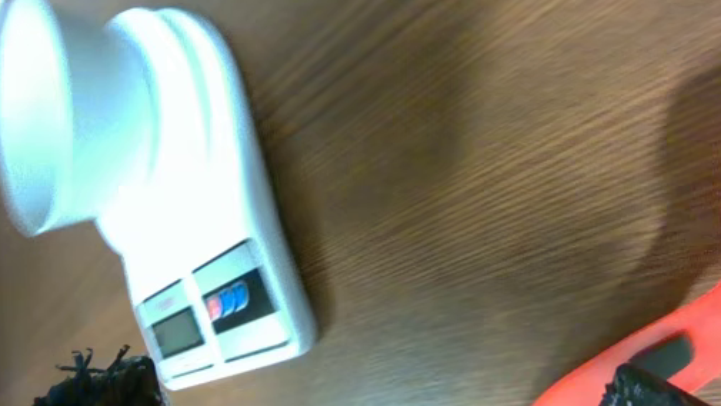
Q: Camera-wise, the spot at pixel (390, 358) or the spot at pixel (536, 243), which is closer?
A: The spot at pixel (536, 243)
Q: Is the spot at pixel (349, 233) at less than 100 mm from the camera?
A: No
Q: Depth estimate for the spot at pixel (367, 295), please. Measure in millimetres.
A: Roughly 210 mm
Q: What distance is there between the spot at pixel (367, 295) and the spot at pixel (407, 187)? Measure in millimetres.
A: Roughly 54 mm
